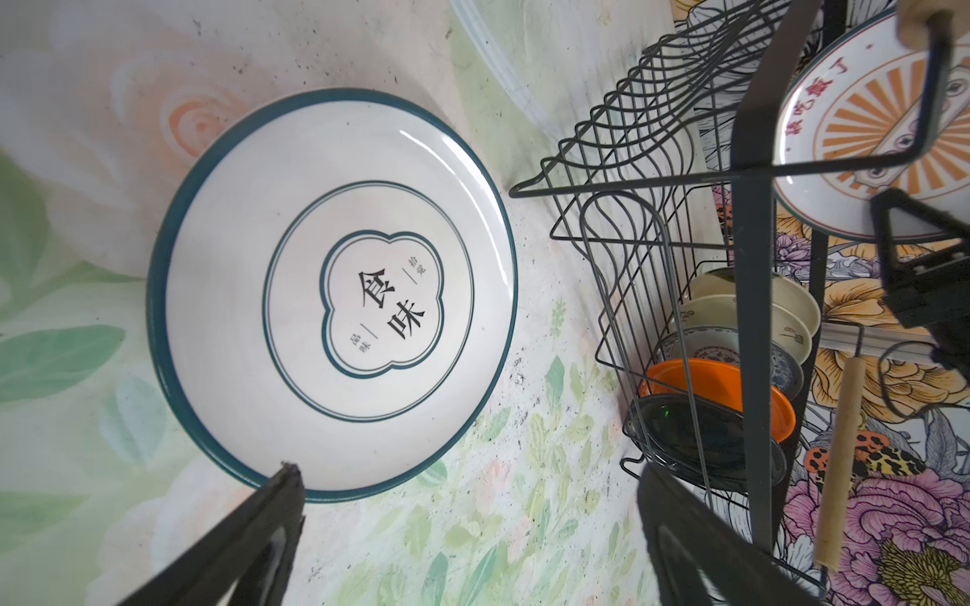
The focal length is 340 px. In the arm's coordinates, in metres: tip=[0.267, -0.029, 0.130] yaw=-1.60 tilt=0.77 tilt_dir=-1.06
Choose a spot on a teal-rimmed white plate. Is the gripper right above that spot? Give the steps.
Teal-rimmed white plate: at (331, 293)
Spot straight below the gripper: (343, 387)
Gap right in the image ≈ -0.004 m
Gap up in the image ≈ 0.044 m
Image right, in the arm's axes = (cos(yaw), sin(yaw)) = (cos(-1.60), sin(-1.60)) = (-0.029, -1.000)
Image up, in the arm's axes = (-sin(yaw), cos(yaw)) = (1.000, -0.029)
Move = gap right × image right + gap up × image up = -0.004 × (-0.029, -1.000) + 0.044 × (1.000, -0.029) = (0.044, 0.003) m
Goal = tip + move = (0.267, -0.029) + (0.044, 0.003) = (0.311, -0.026) m
Distance to move = √(0.044² + 0.003²) = 0.044 m
Lined up (within 0.02 m)? 0.044 ≥ 0.02, so no
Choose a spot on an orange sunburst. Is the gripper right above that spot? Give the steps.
Orange sunburst: at (860, 132)
Spot straight below the gripper: (343, 387)
Gap right in the image ≈ 0.379 m
Gap up in the image ≈ 0.155 m
Image right, in the arm's axes = (cos(yaw), sin(yaw)) = (cos(-1.60), sin(-1.60)) = (-0.029, -1.000)
Image up, in the arm's axes = (-sin(yaw), cos(yaw)) = (1.000, -0.029)
Move = gap right × image right + gap up × image up = 0.379 × (-0.029, -1.000) + 0.155 × (1.000, -0.029) = (0.144, -0.383) m
Goal = tip + move = (0.267, -0.029) + (0.144, -0.383) = (0.411, -0.412) m
Distance to move = √(0.144² + (-0.383)²) = 0.409 m
Lined up (within 0.02 m)? 0.409 ≥ 0.02, so no
